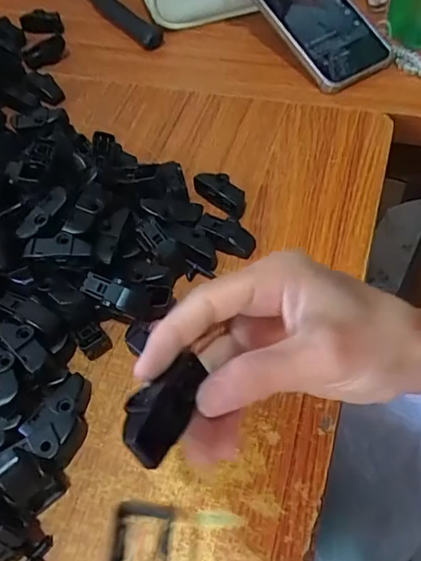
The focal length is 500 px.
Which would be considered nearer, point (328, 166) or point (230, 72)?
point (328, 166)

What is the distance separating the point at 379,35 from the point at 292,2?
3.53 inches

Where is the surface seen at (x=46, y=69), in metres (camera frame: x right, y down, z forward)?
(-0.168, -0.216, 0.516)

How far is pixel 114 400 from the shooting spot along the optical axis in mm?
306

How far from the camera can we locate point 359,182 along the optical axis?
39.7 centimetres

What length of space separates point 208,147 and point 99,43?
8.73 inches

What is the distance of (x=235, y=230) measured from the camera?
14.05 inches

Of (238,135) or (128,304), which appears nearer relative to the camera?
(128,304)

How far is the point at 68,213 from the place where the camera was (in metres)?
0.328

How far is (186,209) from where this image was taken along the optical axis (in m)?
0.365

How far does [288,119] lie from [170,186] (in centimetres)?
13.3

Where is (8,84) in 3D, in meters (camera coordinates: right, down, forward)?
(-0.191, -0.186, 0.475)

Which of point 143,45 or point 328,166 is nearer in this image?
point 328,166

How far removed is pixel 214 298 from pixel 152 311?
12.2cm

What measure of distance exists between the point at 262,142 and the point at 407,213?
1.516ft

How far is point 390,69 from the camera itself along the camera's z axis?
473 mm

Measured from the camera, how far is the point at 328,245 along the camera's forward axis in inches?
14.26

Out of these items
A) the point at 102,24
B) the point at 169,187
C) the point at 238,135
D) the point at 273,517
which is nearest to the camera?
the point at 273,517

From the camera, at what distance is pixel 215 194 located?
1.243 feet

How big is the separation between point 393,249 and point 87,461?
0.693 m

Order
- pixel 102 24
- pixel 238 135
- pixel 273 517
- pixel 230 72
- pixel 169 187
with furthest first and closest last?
pixel 102 24 > pixel 230 72 > pixel 238 135 > pixel 169 187 > pixel 273 517

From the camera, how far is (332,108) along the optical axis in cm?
44.6

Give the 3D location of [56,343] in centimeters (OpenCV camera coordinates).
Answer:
(-9.8, 4.0, 31.2)
